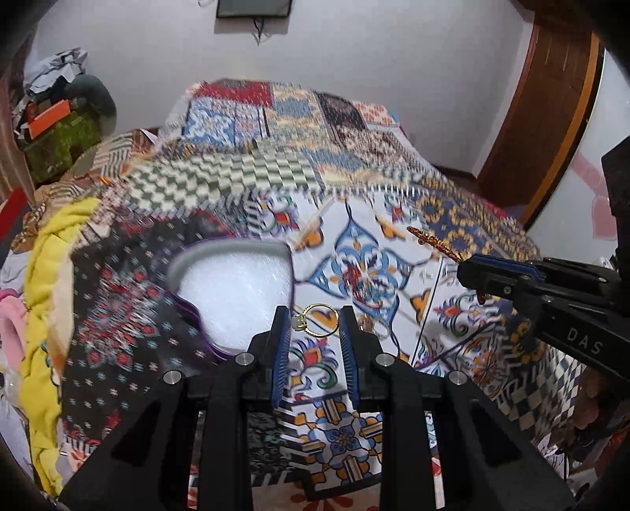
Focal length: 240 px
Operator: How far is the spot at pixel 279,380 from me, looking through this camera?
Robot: 7.7 centimeters
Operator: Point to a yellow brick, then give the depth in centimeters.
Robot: no yellow brick visible
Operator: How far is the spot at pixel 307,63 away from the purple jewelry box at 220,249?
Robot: 145.0 centimeters
